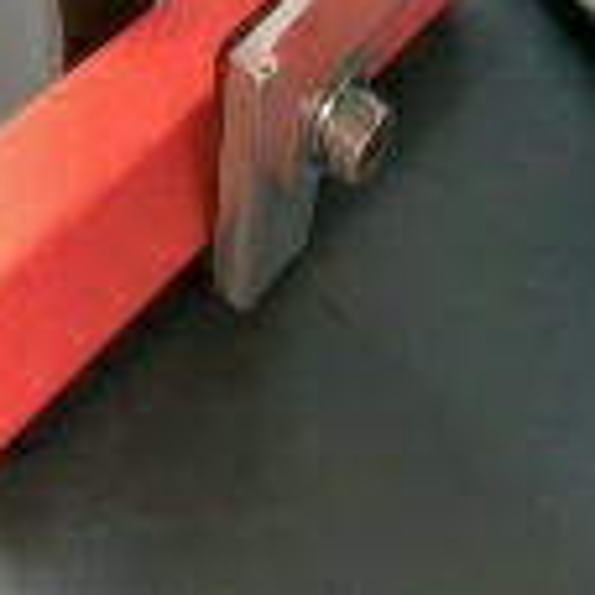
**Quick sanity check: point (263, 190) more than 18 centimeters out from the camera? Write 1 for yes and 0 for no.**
0

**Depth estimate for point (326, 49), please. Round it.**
roughly 13 centimeters

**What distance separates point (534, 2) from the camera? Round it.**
roughly 21 centimeters

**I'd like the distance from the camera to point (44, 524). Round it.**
roughly 13 centimeters

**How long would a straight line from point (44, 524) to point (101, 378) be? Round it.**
roughly 2 centimeters

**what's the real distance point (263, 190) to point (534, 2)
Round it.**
roughly 11 centimeters

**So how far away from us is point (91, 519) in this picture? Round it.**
roughly 13 centimeters

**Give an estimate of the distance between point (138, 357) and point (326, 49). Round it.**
roughly 5 centimeters

